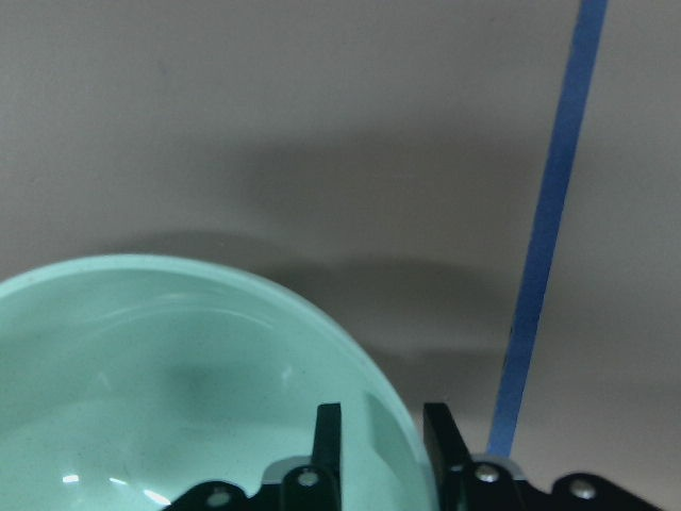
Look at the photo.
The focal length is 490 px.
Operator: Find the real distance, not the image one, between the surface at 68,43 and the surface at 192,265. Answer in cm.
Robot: About 8.9 centimeters apart.
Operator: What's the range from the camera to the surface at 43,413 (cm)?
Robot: The depth is 16.8 centimeters.
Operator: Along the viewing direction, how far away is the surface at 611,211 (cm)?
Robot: I'd estimate 17.7 centimeters.
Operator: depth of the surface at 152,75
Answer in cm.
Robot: The camera is 17.1 centimeters from the surface at 152,75.
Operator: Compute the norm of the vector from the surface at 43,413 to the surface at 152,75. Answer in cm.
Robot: About 12.2 centimeters apart.
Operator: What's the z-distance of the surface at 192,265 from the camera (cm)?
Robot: That's 16.5 centimeters.
